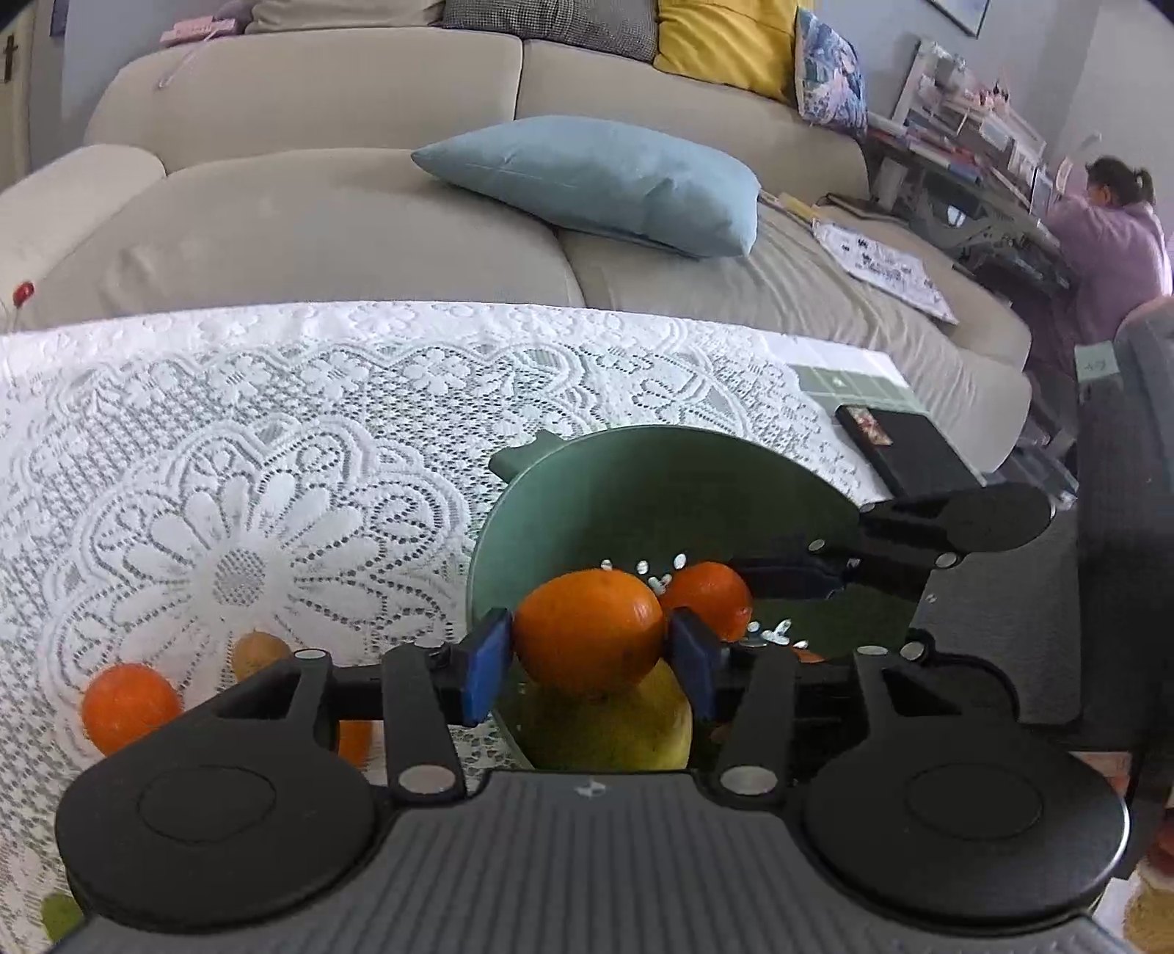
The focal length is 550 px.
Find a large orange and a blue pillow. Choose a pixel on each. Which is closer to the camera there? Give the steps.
Large orange: pixel (588, 634), depth ≈ 13.8 cm
Blue pillow: pixel (617, 180), depth ≈ 58.2 cm
Compare the depths: 13.8 < 58.2
Answer: large orange
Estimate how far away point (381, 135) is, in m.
0.853
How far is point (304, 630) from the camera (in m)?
0.221
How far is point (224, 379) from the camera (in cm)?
32.2
